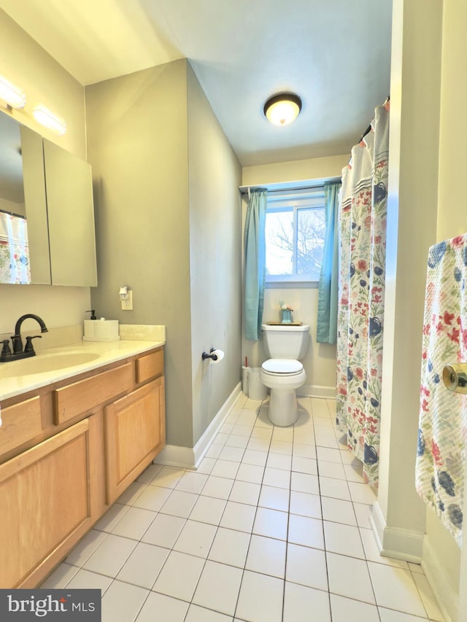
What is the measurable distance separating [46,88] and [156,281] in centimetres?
122

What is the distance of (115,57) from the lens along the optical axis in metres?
1.43

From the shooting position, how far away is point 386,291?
42.5 inches

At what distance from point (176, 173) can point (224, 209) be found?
724mm

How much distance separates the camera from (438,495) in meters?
0.66

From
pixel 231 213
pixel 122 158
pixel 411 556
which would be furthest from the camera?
pixel 231 213

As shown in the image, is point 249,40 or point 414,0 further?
point 249,40

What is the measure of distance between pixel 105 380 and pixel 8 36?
1.73m

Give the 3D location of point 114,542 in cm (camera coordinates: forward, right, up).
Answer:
(110, -52, -102)

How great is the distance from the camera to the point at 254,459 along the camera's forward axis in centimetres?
164

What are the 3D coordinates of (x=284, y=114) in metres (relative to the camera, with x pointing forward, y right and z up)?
(1.77, 0.36, 1.40)

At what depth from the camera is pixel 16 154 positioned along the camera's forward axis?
1214mm

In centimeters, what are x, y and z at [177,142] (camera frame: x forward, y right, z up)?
(146, -33, 99)

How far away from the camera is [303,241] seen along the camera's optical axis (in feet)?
8.80

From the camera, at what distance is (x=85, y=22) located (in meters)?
1.25

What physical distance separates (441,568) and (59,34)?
2.90 metres

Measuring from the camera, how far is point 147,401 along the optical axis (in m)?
1.40

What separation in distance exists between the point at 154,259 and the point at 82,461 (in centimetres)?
108

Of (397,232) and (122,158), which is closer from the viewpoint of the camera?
(397,232)

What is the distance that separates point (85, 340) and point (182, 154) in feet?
4.24

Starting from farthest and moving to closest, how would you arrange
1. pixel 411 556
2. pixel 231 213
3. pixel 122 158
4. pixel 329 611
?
pixel 231 213, pixel 122 158, pixel 411 556, pixel 329 611

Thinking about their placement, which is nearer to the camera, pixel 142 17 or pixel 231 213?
pixel 142 17

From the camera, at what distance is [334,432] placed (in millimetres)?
1977
